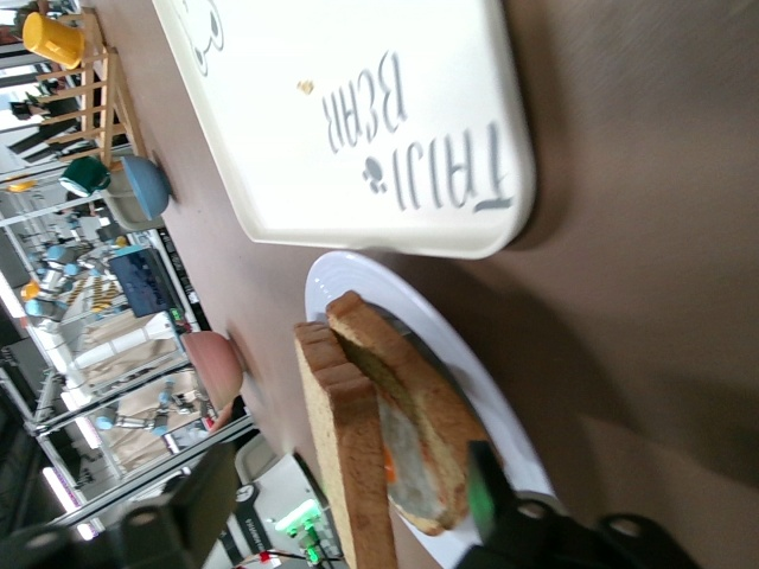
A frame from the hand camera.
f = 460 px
What left/right and up/down correction puts the plate at pixel (338, 272) dead ahead of the jaws?
0.5 in left, 2.3 in up.
What move in the plane perpendicular to the gripper's axis makes the tool tip face the bread slice at pixel (412, 388) head-on?
1.0 in right, 0.3 in up.
Please report the distance between the lens and the plate at pixel (338, 272).
About 9.7 in.
Depth of the bread slice at pixel (412, 388) from the viewer?
About 8.2 in.
